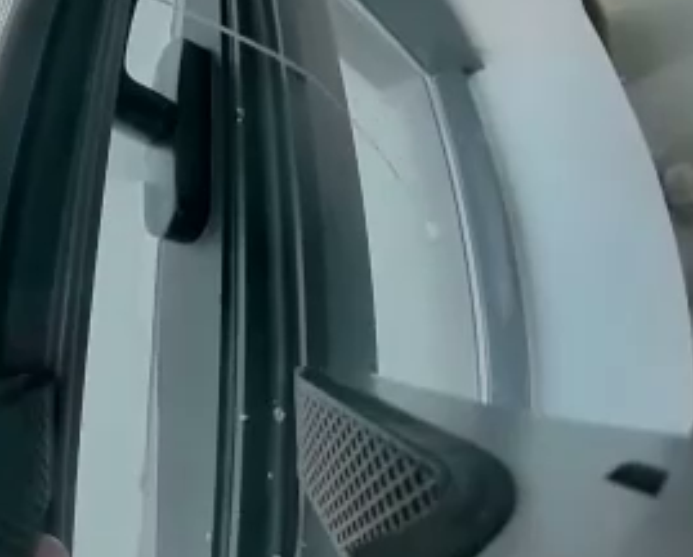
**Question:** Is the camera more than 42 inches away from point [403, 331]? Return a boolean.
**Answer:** false

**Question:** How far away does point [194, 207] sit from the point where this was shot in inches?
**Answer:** The camera is separated from point [194, 207] by 6.6 inches.

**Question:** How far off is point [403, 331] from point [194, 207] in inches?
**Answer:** Measured in 3D, the distance from point [194, 207] to point [403, 331] is 19.0 inches.

